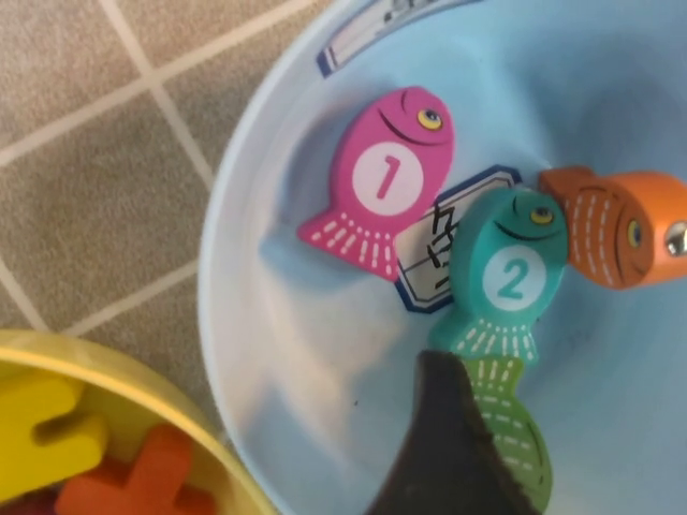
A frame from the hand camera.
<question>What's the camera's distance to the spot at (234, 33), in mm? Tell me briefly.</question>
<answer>Measured from the camera, the spot at (234, 33) is 144 mm away.</answer>
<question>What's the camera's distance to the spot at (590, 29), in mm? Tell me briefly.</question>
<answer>Measured from the camera, the spot at (590, 29) is 136 mm away.</answer>
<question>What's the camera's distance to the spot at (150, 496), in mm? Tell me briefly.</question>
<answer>Measured from the camera, the spot at (150, 496) is 146 mm away.</answer>
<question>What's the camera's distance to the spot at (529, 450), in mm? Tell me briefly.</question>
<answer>Measured from the camera, the spot at (529, 450) is 149 mm away.</answer>
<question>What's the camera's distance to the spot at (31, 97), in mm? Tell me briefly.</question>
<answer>Measured from the camera, the spot at (31, 97) is 140 mm away.</answer>
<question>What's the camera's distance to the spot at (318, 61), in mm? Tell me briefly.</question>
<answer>Measured from the camera, the spot at (318, 61) is 118 mm away.</answer>
